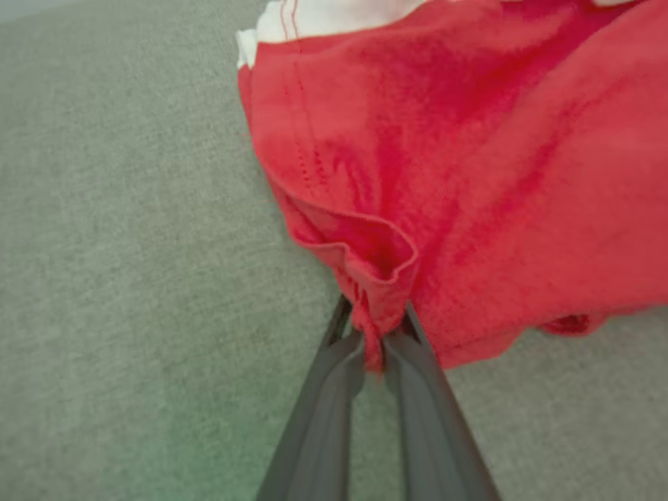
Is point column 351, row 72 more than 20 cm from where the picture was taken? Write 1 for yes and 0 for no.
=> 0
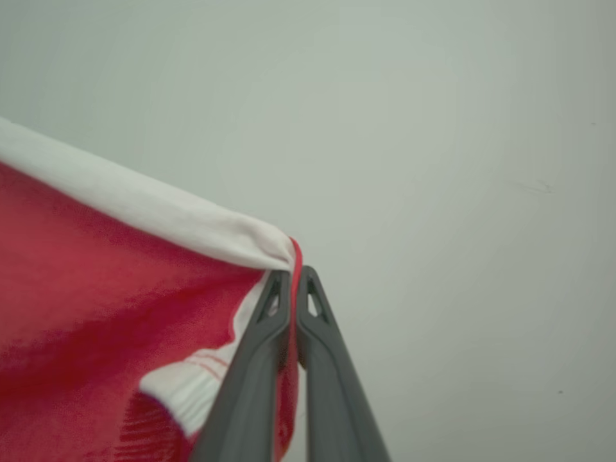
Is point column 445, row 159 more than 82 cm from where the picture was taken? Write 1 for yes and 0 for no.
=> 0
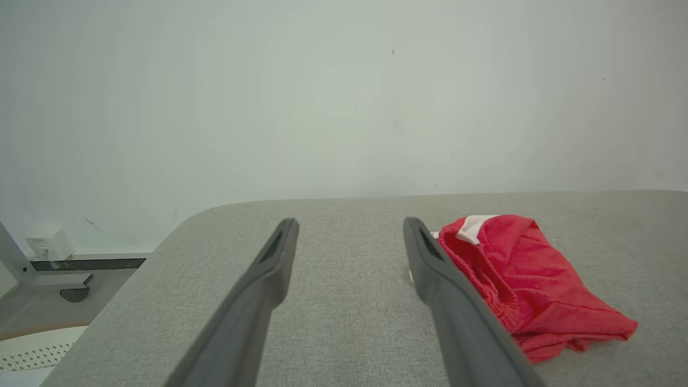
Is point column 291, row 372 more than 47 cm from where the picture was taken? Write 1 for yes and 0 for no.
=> 0
